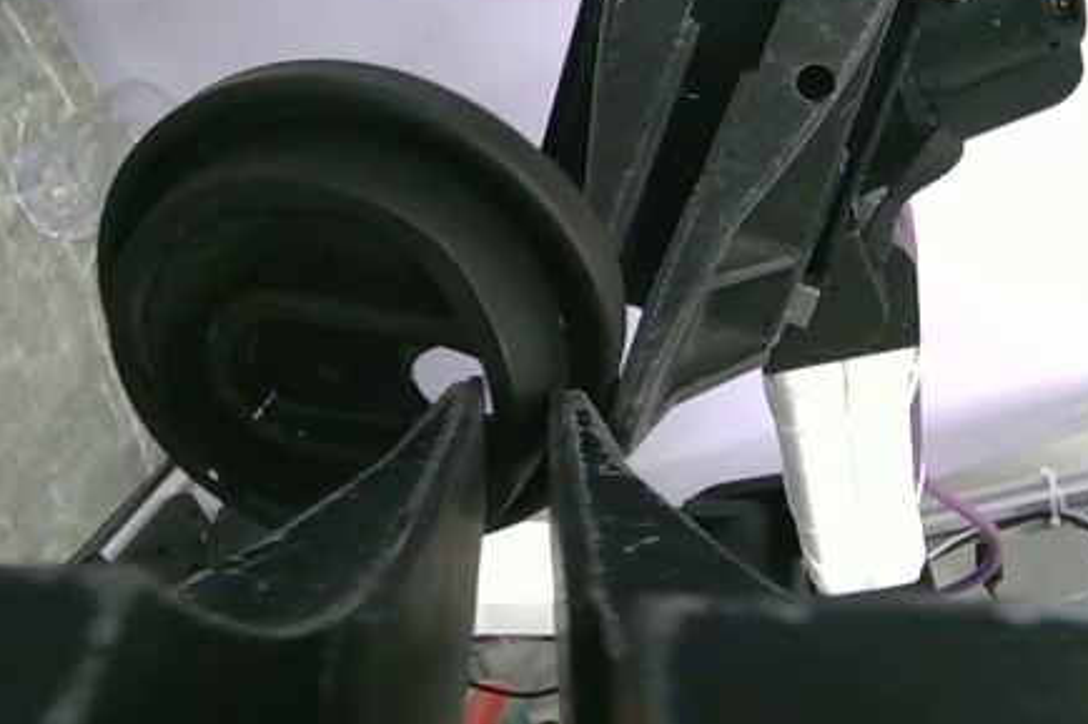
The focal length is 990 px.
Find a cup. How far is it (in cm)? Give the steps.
Pixel: (66, 171)
Edge pixels: (35, 225), (122, 84)
Apparent size = √((122 - 35)² + (225 - 84)²) = 166 px
Actual size ≈ 10.6 cm
Depth = focal length · actual size / apparent size = 990 · 10.6 / 166 = 63.2 cm
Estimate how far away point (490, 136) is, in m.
0.14
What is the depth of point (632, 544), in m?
0.09
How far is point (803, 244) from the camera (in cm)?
20.6
